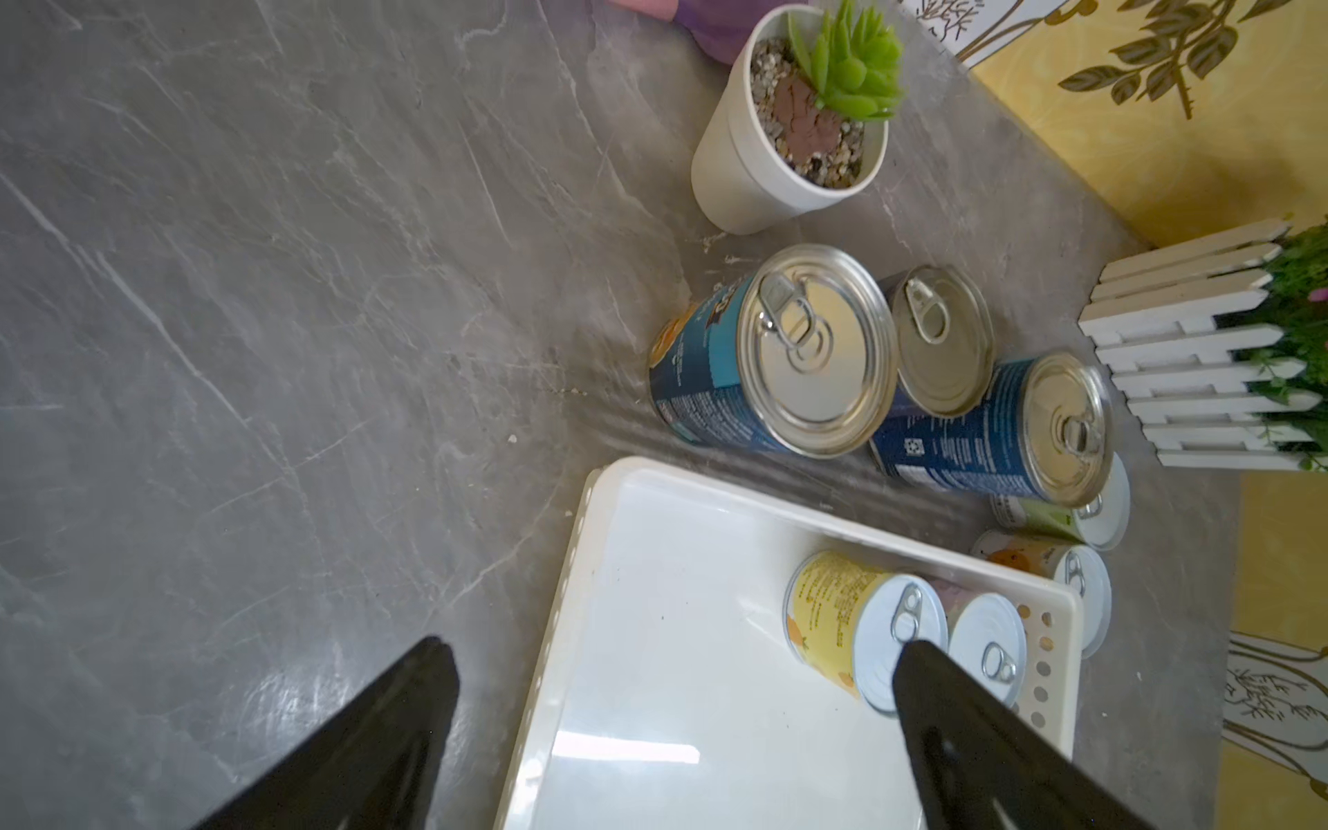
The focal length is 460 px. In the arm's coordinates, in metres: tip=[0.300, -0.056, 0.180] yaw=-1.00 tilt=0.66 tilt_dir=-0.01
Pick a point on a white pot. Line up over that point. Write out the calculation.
White pot: at (749, 188)
Going straight down, the gripper lands at: (573, 557)
Gap right in the picture ≈ 0.100 m
Gap up in the picture ≈ 0.171 m
Picture right, in the arm's axes = (cos(yaw), sin(yaw)) = (cos(-1.00), sin(-1.00)) = (0.540, -0.841)
Picture up, in the arm's axes = (-sin(yaw), cos(yaw)) = (0.841, 0.540)
Move = gap right × picture right + gap up × picture up = 0.100 × (0.540, -0.841) + 0.171 × (0.841, 0.540) = (0.198, 0.008) m
Goal = tip + move = (0.300, -0.056) + (0.198, 0.008) = (0.498, -0.048) m
Length of the move = √(0.198² + 0.008²) = 0.198 m
Already lined up (within 0.02 m)? 0.198 ≥ 0.02, so no
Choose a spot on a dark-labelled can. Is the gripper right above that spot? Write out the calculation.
Dark-labelled can: at (1030, 442)
Going straight down, the gripper lands at: (573, 557)
Gap right in the picture ≈ 0.244 m
Gap up in the picture ≈ 0.041 m
Picture right, in the arm's axes = (cos(yaw), sin(yaw)) = (cos(-1.00), sin(-1.00)) = (0.540, -0.841)
Picture up, in the arm's axes = (-sin(yaw), cos(yaw)) = (0.841, 0.540)
Move = gap right × picture right + gap up × picture up = 0.244 × (0.540, -0.841) + 0.041 × (0.841, 0.540) = (0.166, -0.183) m
Goal = tip + move = (0.300, -0.056) + (0.166, -0.183) = (0.466, -0.239) m
Length of the move = √(0.166² + (-0.183)²) = 0.247 m
Lined up (within 0.02 m)? 0.247 ≥ 0.02, so no
